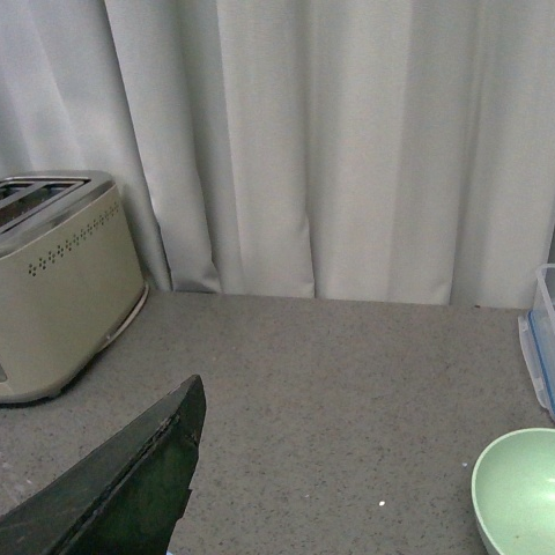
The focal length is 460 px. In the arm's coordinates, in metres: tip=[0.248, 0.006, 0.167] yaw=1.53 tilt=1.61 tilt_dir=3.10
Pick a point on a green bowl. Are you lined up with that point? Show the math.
Green bowl: pixel (544, 500)
Going straight down, the gripper lands: below the image
Gap right in the image ≈ 0.145 m
Gap up in the image ≈ 0.172 m
Image right, in the arm's axes = (cos(yaw), sin(yaw)) = (cos(1.53), sin(1.53)) = (0.041, 0.999)
Image up, in the arm's axes = (-sin(yaw), cos(yaw)) = (-0.999, 0.041)
Move = gap right × image right + gap up × image up = 0.145 × (0.041, 0.999) + 0.172 × (-0.999, 0.041) = (-0.166, 0.152) m
New position = tip + move = (0.248, 0.006) + (-0.166, 0.152) = (0.082, 0.158) m
Distance to move = √((-0.166)² + 0.152²) = 0.225 m
Lined up (within 0.02 m)? 0.225 ≥ 0.02, so no
